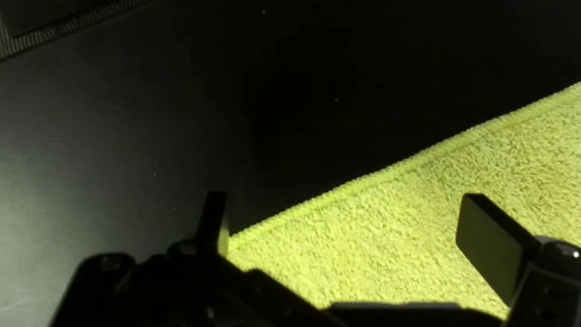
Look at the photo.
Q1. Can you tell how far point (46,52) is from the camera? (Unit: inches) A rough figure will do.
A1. 6in.

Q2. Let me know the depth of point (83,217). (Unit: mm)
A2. 182mm.

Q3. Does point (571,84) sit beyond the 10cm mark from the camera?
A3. Yes.

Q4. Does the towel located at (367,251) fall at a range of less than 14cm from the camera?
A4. No.

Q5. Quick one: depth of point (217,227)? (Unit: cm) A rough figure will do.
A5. 13cm.

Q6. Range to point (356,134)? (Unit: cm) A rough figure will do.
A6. 19cm.

